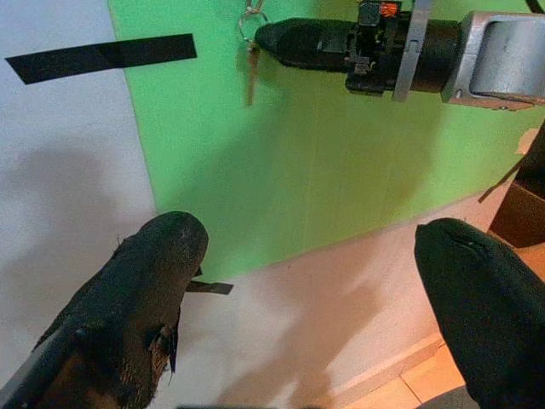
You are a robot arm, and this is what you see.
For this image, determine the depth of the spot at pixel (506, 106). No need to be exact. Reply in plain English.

It's about 22 centimeters away.

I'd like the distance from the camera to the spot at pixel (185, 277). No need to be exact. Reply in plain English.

Close to 9 centimeters.

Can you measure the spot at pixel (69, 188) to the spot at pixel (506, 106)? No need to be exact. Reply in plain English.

approx 32 centimeters

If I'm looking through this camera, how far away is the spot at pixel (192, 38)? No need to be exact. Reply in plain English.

The spot at pixel (192, 38) sits about 25 centimeters away.

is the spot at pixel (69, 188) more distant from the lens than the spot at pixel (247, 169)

No

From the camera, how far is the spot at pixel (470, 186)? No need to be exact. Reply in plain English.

Close to 55 centimeters.

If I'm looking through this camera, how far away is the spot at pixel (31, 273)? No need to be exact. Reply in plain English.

It's about 29 centimeters away.

